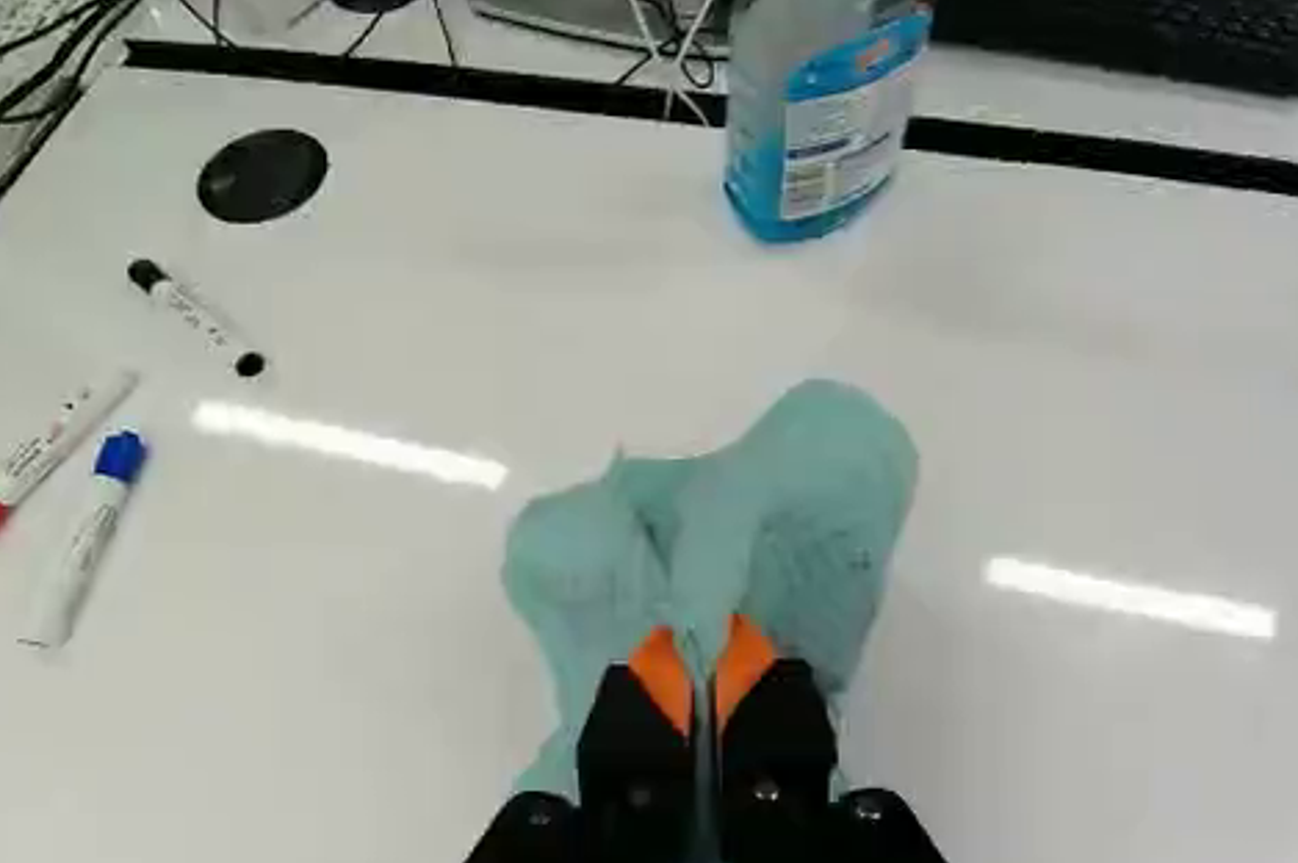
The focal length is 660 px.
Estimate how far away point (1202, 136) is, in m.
0.436
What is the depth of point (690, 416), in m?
0.366
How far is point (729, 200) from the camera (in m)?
0.427
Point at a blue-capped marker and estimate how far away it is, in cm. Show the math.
Location: (67, 585)
Edges: (39, 645), (132, 432)
Apparent size = √((132 − 39)² + (645 − 432)²) = 232 px
Physical size ≈ 11.7 cm
Distance from the camera = focal length × physical size ÷ apparent size = 660 × 11.7 ÷ 232 = 33.3 cm
